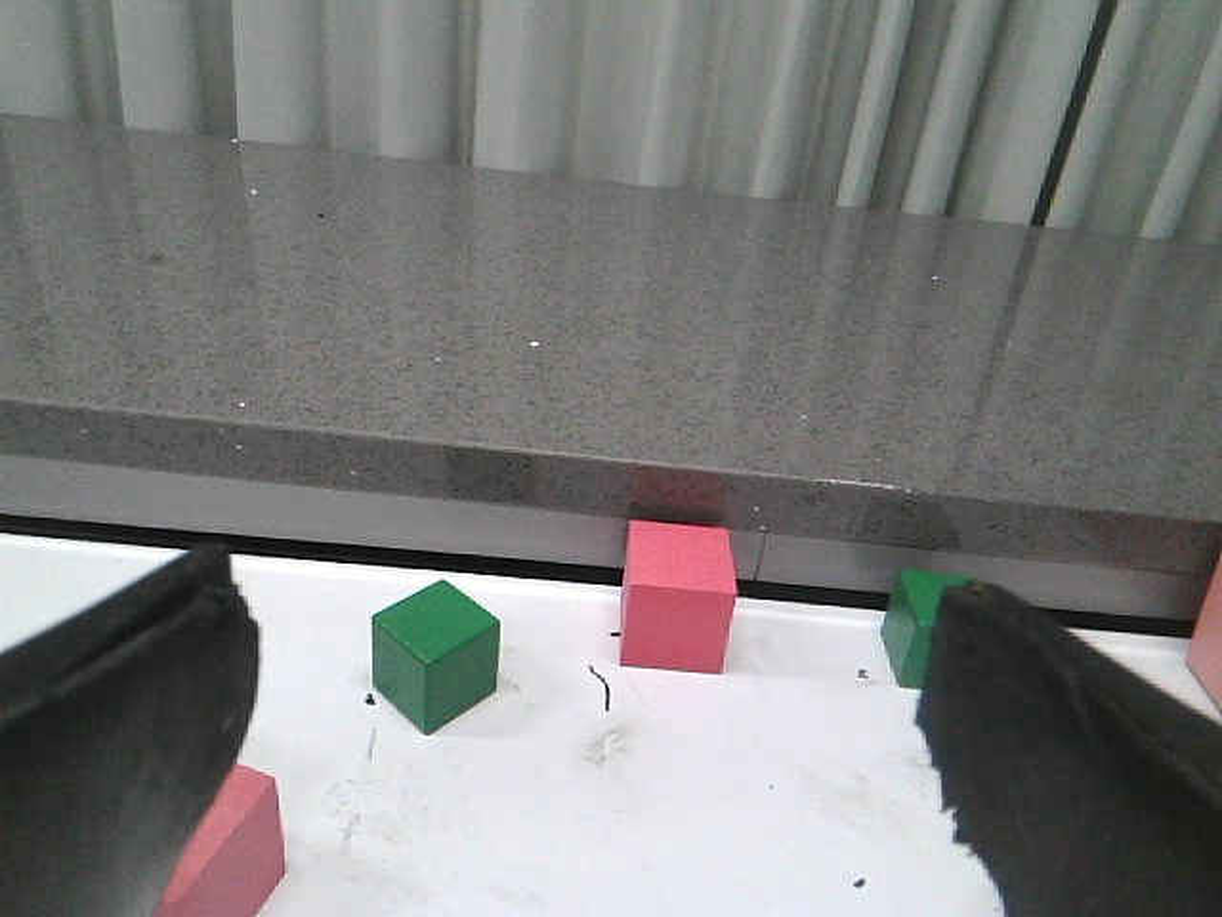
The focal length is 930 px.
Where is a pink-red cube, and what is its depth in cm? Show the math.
Pixel: (680, 591)
Endpoints: (672, 667), (685, 526)
Apparent size = sqrt((685 - 672)**2 + (667 - 526)**2) = 142 px
True size ~ 8.0 cm
Depth = focal length * true size / apparent size = 930 * 8.0 / 142 = 52.4 cm
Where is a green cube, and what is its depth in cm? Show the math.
Pixel: (434, 639)
Endpoints: (379, 689), (492, 615)
Apparent size = sqrt((492 - 379)**2 + (689 - 615)**2) = 135 px
True size ~ 7.2 cm
Depth = focal length * true size / apparent size = 930 * 7.2 / 135 = 49.6 cm
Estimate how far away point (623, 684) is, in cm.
52.1
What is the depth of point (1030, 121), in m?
1.07
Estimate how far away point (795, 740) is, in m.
0.50
